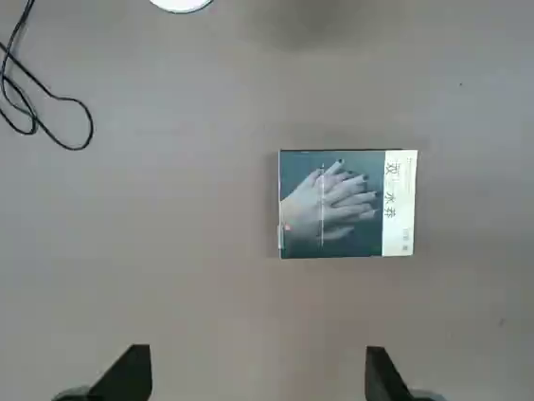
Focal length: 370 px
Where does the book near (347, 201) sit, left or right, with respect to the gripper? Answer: right
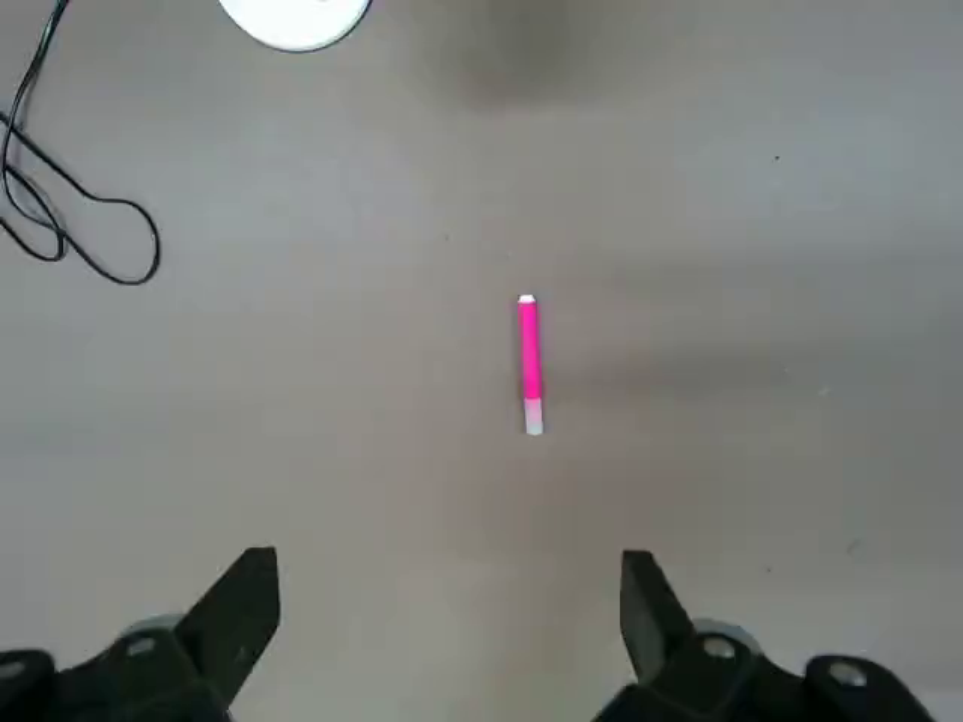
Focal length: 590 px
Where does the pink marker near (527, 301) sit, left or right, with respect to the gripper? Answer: right
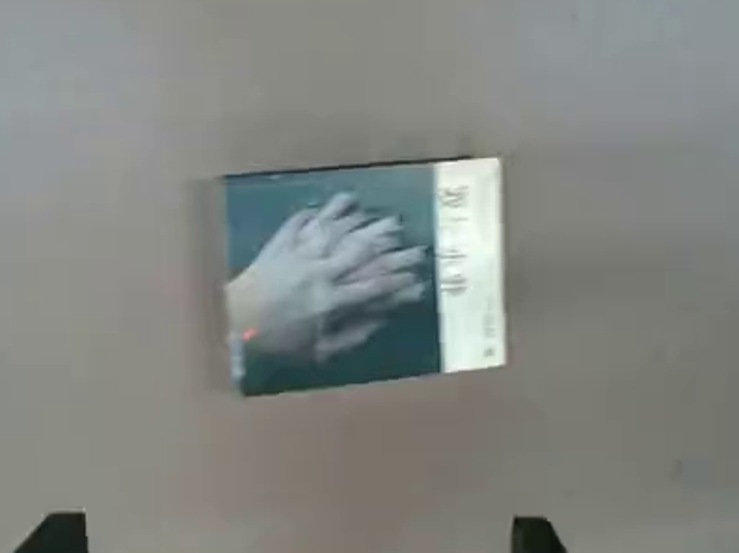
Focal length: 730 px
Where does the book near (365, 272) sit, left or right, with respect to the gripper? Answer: right
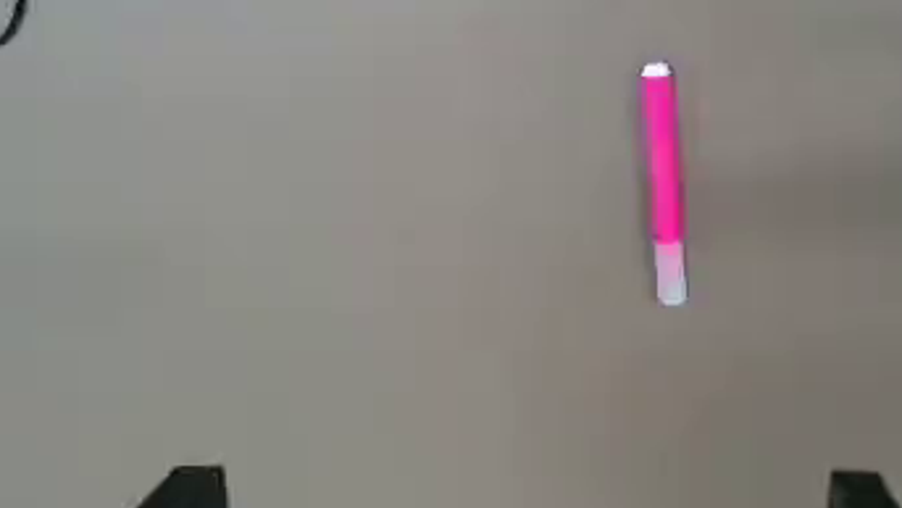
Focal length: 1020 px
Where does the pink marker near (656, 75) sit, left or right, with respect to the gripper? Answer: right
